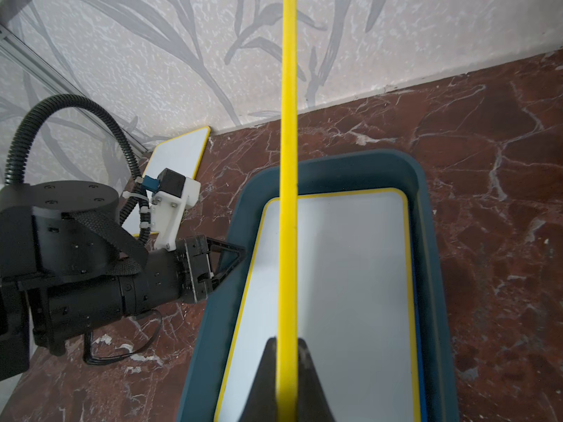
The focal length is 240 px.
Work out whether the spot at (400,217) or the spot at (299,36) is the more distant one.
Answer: spot at (299,36)
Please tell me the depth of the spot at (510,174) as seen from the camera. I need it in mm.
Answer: 288
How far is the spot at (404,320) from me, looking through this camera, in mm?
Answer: 243
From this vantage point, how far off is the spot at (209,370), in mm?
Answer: 272
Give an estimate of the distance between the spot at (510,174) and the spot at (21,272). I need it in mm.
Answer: 487
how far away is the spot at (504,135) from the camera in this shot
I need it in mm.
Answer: 313
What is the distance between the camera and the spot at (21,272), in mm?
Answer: 170
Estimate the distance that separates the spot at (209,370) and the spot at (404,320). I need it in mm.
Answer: 221
